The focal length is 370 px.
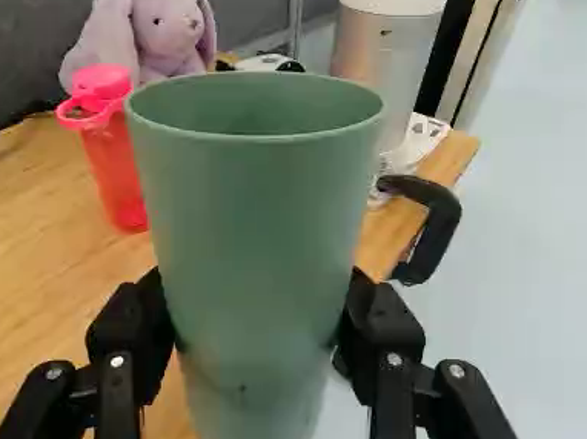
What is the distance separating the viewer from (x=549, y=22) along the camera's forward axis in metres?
3.58

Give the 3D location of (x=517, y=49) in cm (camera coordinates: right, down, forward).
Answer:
(171.7, -131.7, 293.5)

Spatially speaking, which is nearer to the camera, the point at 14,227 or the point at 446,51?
the point at 14,227

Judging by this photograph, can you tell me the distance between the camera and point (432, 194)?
42.5cm

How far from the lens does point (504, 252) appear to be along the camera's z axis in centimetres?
135.3

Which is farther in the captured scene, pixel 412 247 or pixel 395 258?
pixel 412 247

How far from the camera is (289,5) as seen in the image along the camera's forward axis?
1.02 m

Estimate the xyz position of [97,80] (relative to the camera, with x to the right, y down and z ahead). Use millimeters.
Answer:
(-165, -117, 288)

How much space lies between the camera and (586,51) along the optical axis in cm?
300.5

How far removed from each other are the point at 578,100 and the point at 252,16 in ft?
7.56

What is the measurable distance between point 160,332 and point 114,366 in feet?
0.08

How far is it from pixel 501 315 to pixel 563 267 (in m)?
0.35

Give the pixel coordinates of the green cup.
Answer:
(252, 264)

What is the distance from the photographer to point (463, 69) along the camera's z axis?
992mm

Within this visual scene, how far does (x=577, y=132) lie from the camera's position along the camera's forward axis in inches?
79.96

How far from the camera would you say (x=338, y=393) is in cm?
91.0

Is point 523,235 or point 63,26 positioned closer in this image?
point 63,26

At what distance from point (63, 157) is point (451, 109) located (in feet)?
3.27
